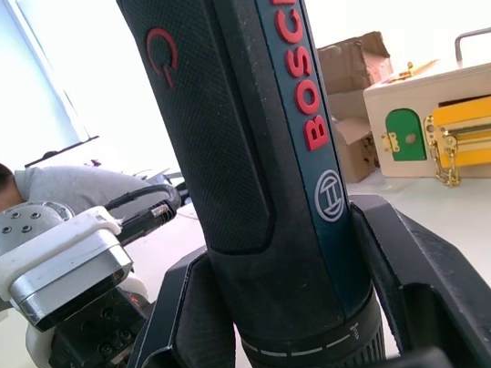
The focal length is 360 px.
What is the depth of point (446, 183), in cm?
41.4
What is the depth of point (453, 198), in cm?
39.0
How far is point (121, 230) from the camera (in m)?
0.177
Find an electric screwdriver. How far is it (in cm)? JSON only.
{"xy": [255, 154], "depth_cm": 6.4}
